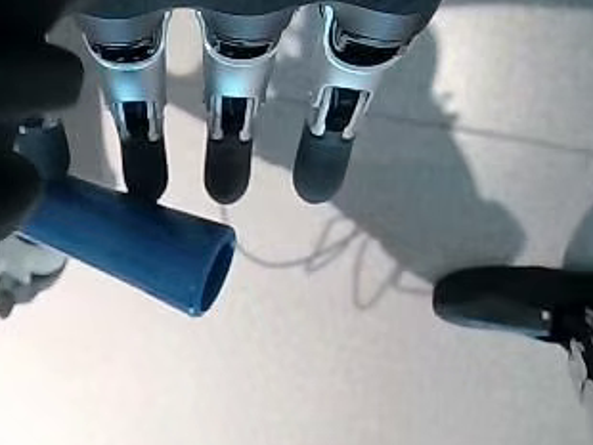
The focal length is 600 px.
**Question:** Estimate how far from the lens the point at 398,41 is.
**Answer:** 5.8 inches

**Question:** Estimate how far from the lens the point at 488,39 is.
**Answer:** 22.8 inches

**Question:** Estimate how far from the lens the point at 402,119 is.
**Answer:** 24.1 inches

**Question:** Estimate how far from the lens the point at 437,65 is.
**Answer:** 23.2 inches

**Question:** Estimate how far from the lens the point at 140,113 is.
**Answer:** 6.7 inches

